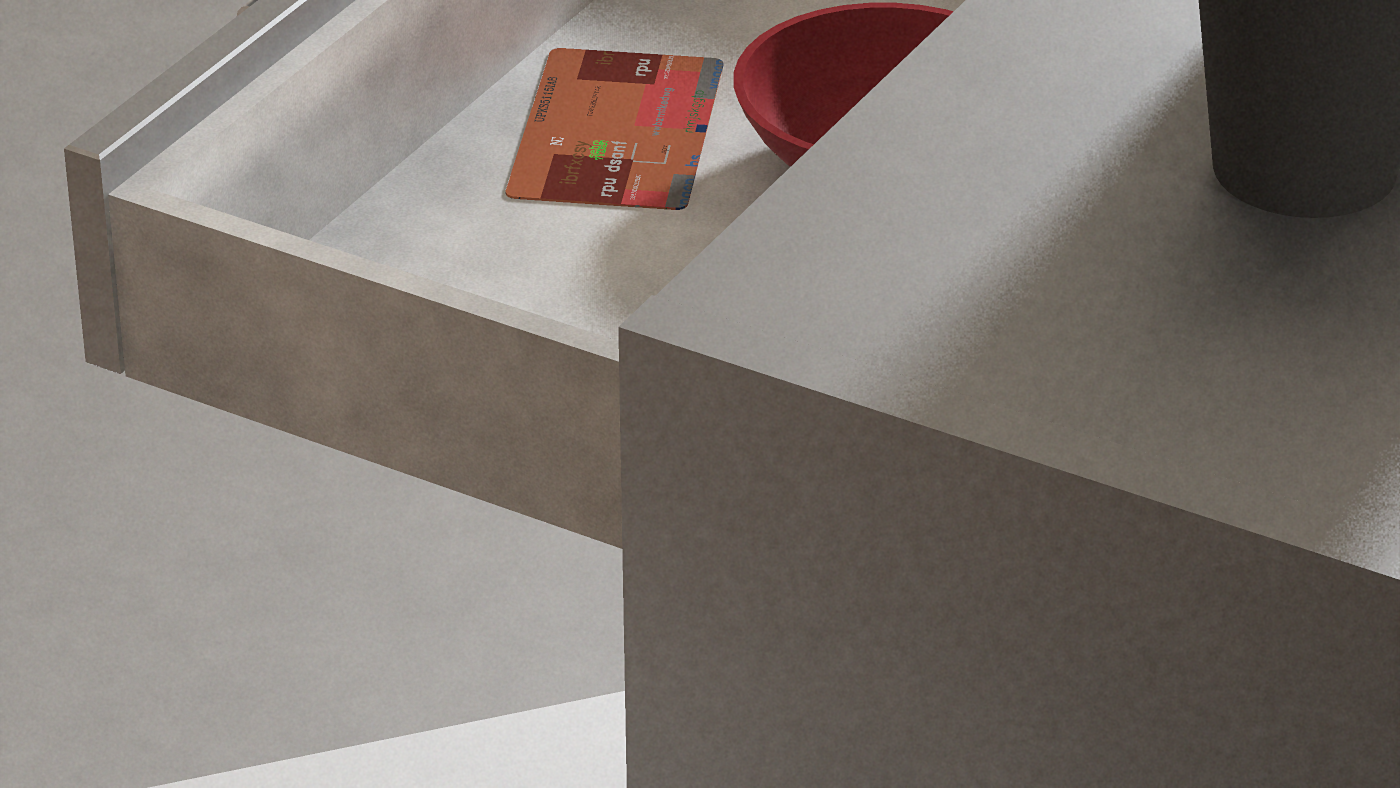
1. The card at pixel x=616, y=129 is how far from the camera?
1.33 m.
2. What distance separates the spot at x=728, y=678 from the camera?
1.13 m.
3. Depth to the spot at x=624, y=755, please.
1.69 m.
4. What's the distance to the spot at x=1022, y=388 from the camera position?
1.06 m.
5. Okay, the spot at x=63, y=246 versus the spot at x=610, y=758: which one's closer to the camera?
The spot at x=610, y=758.
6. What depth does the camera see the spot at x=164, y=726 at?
2.81 m.
